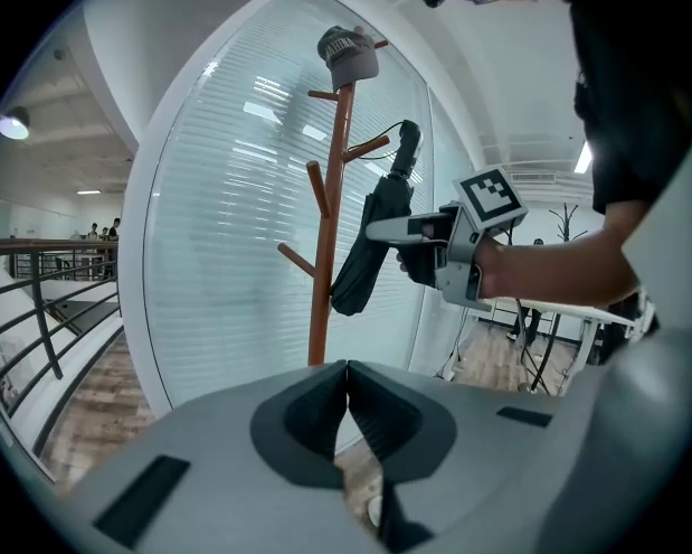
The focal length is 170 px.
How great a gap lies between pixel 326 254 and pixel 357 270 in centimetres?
6.5

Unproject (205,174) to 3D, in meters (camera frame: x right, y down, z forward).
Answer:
(-0.274, -0.202, 0.240)

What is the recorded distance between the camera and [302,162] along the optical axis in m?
0.368

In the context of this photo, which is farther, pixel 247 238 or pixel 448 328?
pixel 448 328

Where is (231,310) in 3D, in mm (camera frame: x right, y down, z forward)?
(-244, 72, 317)

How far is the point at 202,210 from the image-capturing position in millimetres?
254

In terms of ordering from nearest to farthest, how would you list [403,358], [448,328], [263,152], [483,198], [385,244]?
[483,198], [385,244], [263,152], [403,358], [448,328]

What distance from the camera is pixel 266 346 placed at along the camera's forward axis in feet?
1.230

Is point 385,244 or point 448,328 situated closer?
point 385,244

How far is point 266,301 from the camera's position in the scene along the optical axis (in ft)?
1.199

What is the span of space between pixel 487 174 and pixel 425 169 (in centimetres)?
80.8

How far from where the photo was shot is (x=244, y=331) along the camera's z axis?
337 millimetres

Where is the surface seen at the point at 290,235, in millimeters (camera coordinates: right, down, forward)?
(-132, -98, 382)

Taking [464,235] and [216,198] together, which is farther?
[216,198]

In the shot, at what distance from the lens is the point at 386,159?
56.2 cm

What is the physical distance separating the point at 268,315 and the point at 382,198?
1.125ft

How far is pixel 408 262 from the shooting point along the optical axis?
0.775 ft

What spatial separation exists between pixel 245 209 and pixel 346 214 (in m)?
0.276

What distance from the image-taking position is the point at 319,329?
0.291 m

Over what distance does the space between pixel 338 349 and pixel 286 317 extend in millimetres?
225

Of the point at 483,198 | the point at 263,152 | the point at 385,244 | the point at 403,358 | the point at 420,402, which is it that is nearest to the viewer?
the point at 420,402

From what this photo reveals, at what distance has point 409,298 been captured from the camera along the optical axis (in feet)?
2.563

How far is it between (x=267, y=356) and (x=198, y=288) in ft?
0.753
